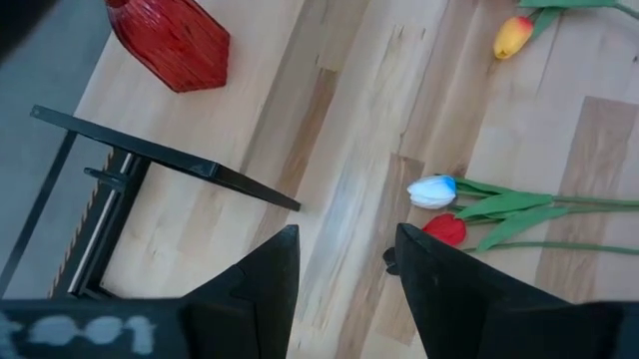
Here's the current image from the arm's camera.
### In image coordinates where y increases downward, which object has the smaller y value: the red vase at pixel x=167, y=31 or the leaf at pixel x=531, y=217?
a) the red vase
b) the leaf
a

### If I put my fingers on the left side of the leaf, from the camera's view, are they between the leaf and the red vase?
a) no
b) yes
b

### If a horizontal line sweeps down the photo from its top edge, which would it touch first, the red vase or the leaf?
a) the leaf
b) the red vase
b

### If the red vase started tipping sideways toward the leaf, which side of the red vase, right or left as the camera sees it, would need a brace?
a) left
b) right
b

